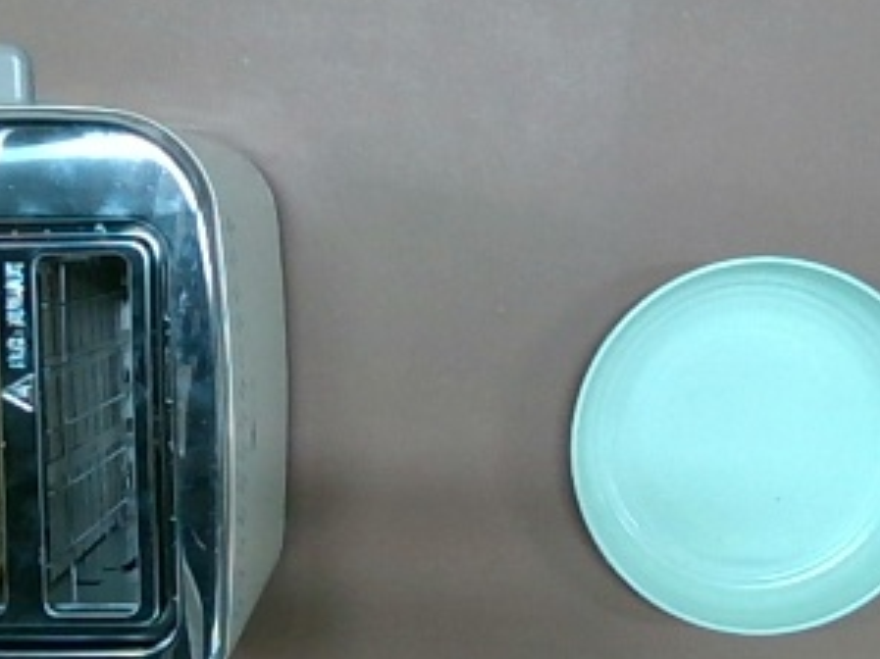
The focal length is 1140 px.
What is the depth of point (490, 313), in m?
0.607
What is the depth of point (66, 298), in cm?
45.9
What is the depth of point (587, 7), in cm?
59.6
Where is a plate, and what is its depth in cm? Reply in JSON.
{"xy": [763, 410], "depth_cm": 60.2}
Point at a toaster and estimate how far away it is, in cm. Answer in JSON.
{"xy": [110, 233], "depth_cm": 42.7}
